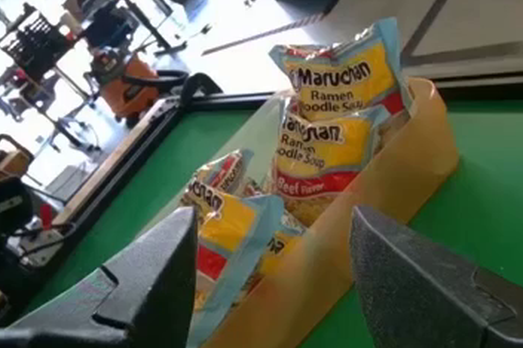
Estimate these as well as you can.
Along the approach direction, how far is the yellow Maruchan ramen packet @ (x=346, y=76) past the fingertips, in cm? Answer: 29.7 centimetres
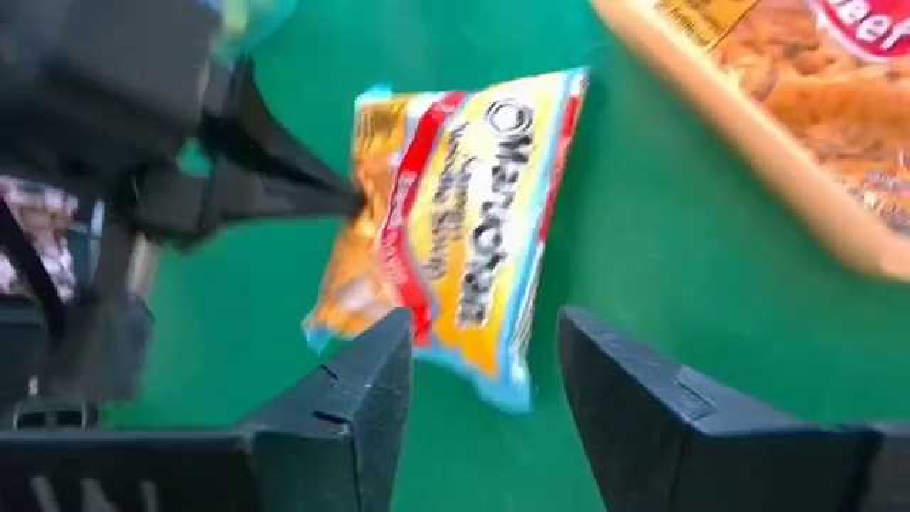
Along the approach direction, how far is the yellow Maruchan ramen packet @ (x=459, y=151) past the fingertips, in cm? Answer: 10.2 centimetres
